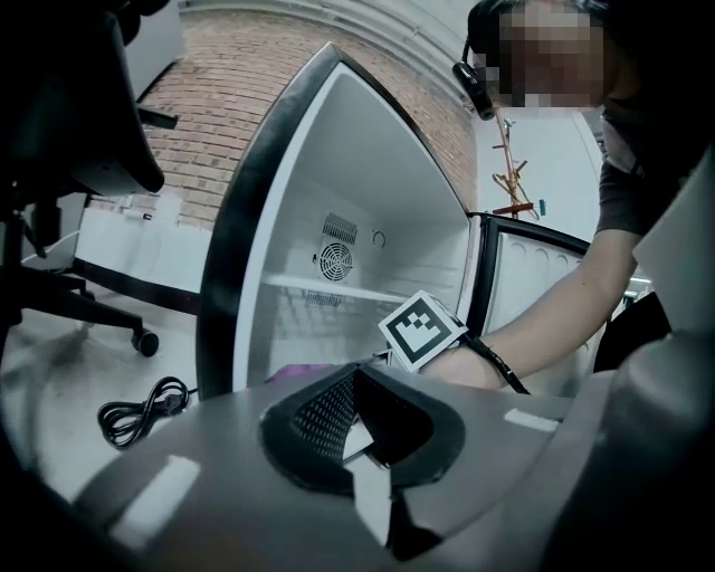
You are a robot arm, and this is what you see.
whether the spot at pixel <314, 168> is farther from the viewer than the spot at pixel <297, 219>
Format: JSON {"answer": false}
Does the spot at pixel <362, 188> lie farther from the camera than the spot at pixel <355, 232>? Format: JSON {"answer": false}
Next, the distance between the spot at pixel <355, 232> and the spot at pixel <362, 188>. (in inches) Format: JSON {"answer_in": 4.5}
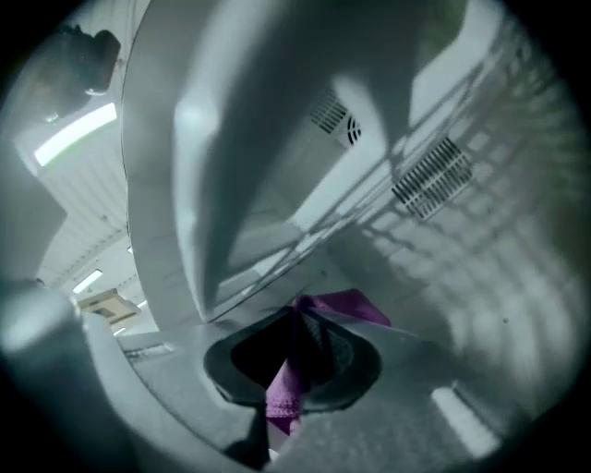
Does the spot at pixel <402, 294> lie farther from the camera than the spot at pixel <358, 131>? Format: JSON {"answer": true}
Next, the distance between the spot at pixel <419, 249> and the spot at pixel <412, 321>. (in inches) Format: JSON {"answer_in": 4.3}
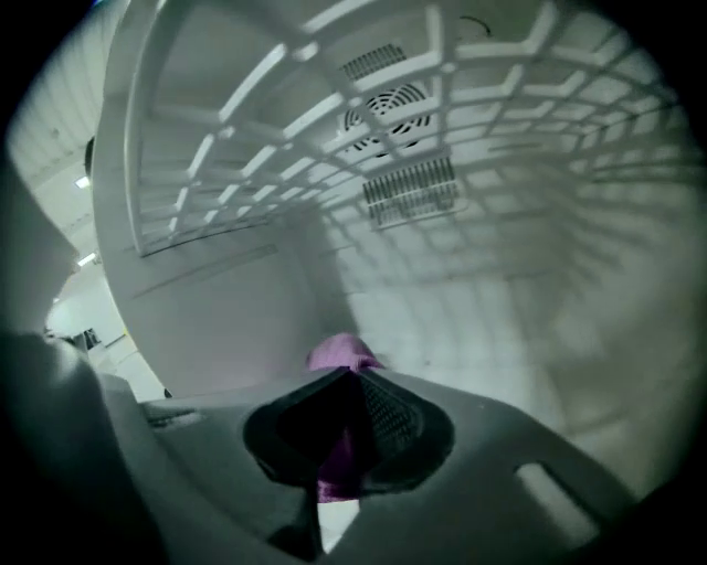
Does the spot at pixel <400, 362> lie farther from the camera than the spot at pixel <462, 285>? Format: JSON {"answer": true}
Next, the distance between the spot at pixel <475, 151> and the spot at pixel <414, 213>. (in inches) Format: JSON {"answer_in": 3.1}
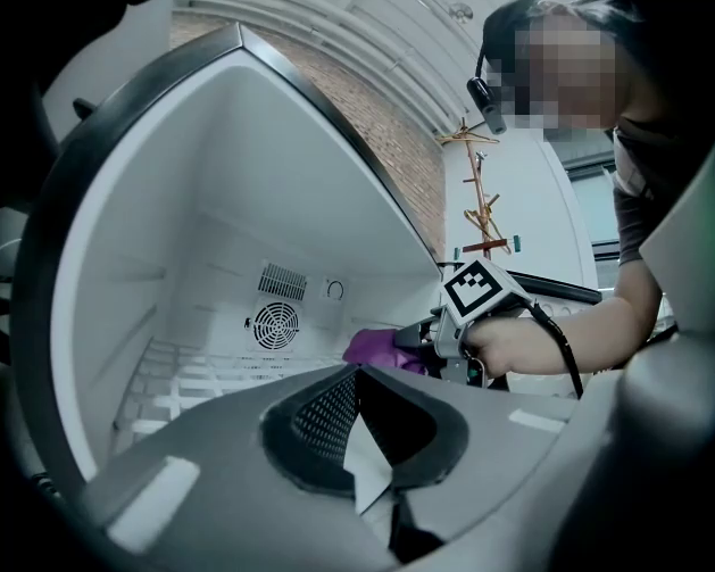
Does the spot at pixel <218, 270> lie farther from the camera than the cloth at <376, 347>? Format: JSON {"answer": false}
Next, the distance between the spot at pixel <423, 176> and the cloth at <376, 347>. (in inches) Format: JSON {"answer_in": 64.7}
